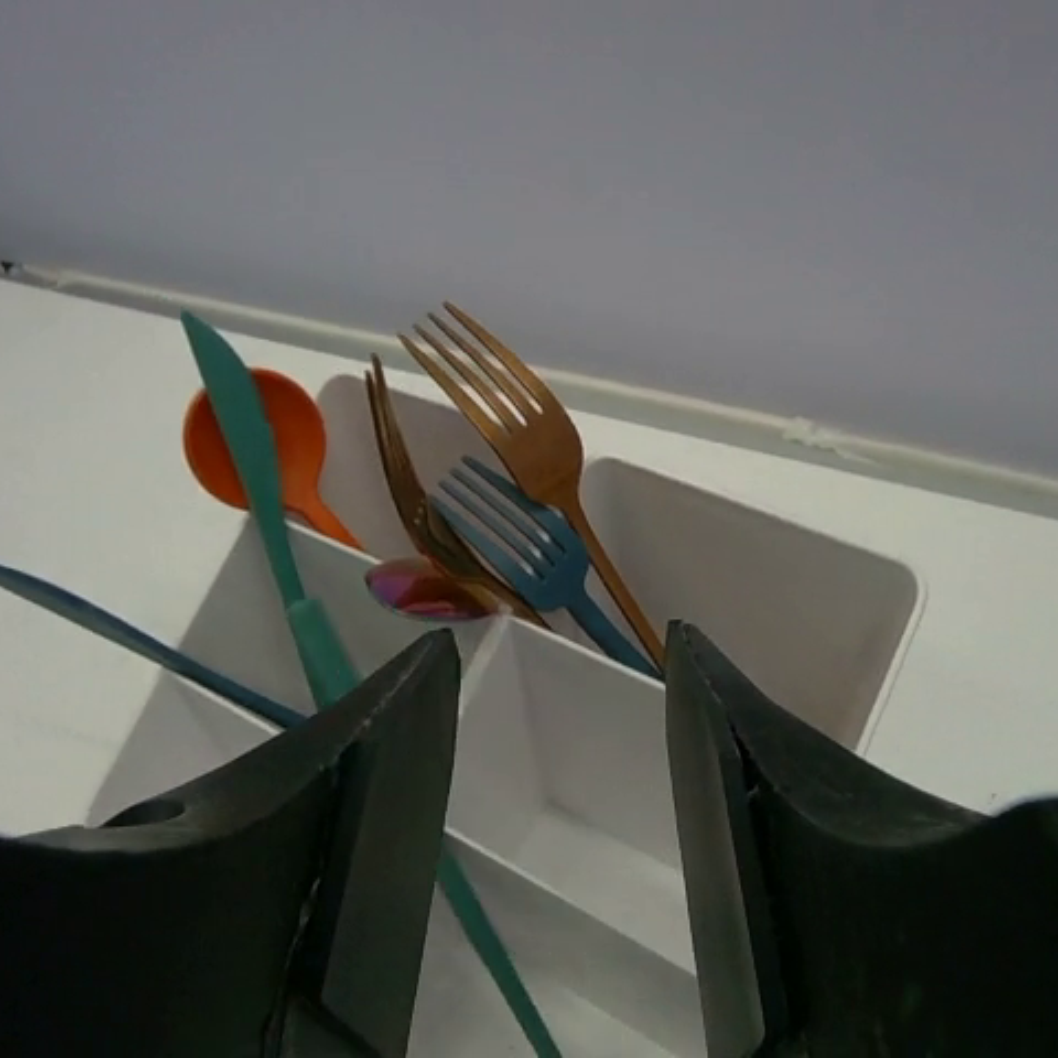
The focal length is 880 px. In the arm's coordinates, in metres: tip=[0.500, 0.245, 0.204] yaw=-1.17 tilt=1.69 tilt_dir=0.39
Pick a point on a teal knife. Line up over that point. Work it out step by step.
Teal knife: at (230, 386)
Where the gripper would land: (619, 1011)
Error right in the image: about -0.098 m
Error up in the image: about 0.114 m
Image right, in the arm's axes = (cos(yaw), sin(yaw)) = (cos(-1.17), sin(-1.17)) = (0.390, -0.921)
Image up, in the arm's axes = (-sin(yaw), cos(yaw)) = (0.921, 0.390)
Move = error right * image right + error up * image up = -0.098 * (0.390, -0.921) + 0.114 * (0.921, 0.390) = (0.067, 0.135) m
Target = tip + move = (0.500, 0.245) + (0.067, 0.135) = (0.567, 0.380) m
Distance to move = sqrt(0.067^2 + 0.135^2) = 0.151 m
Lined up to begin with (within 0.02 m)? 0.151 >= 0.02, so no
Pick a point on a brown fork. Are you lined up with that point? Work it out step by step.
Brown fork: at (521, 417)
Where the gripper would land: (619, 1011)
Error right in the image: about -0.013 m
Error up in the image: about 0.090 m
Image right, in the arm's axes = (cos(yaw), sin(yaw)) = (cos(-1.17), sin(-1.17)) = (0.390, -0.921)
Image up, in the arm's axes = (-sin(yaw), cos(yaw)) = (0.921, 0.390)
Move = error right * image right + error up * image up = -0.013 * (0.390, -0.921) + 0.090 * (0.921, 0.390) = (0.078, 0.047) m
Target = tip + move = (0.500, 0.245) + (0.078, 0.047) = (0.578, 0.292) m
Distance to move = sqrt(0.078^2 + 0.047^2) = 0.091 m
Lined up (within 0.02 m)? 0.091 >= 0.02, so no
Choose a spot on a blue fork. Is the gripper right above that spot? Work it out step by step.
Blue fork: at (530, 545)
Where the gripper would land: (619, 1011)
Error right in the image: about -0.013 m
Error up in the image: about 0.071 m
Image right, in the arm's axes = (cos(yaw), sin(yaw)) = (cos(-1.17), sin(-1.17)) = (0.390, -0.921)
Image up, in the arm's axes = (-sin(yaw), cos(yaw)) = (0.921, 0.390)
Move = error right * image right + error up * image up = -0.013 * (0.390, -0.921) + 0.071 * (0.921, 0.390) = (0.060, 0.040) m
Target = tip + move = (0.500, 0.245) + (0.060, 0.040) = (0.560, 0.285) m
Distance to move = sqrt(0.060^2 + 0.040^2) = 0.072 m
Lined up (within 0.02 m)? 0.072 >= 0.02, so no
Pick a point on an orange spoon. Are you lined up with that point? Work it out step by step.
Orange spoon: at (294, 417)
Where the gripper would land: (619, 1011)
Error right in the image: about -0.088 m
Error up in the image: about 0.124 m
Image right, in the arm's axes = (cos(yaw), sin(yaw)) = (cos(-1.17), sin(-1.17)) = (0.390, -0.921)
Image up, in the arm's axes = (-sin(yaw), cos(yaw)) = (0.921, 0.390)
Move = error right * image right + error up * image up = -0.088 * (0.390, -0.921) + 0.124 * (0.921, 0.390) = (0.080, 0.129) m
Target = tip + move = (0.500, 0.245) + (0.080, 0.129) = (0.580, 0.374) m
Distance to move = sqrt(0.080^2 + 0.129^2) = 0.152 m
Lined up (within 0.02 m)? 0.152 >= 0.02, so no
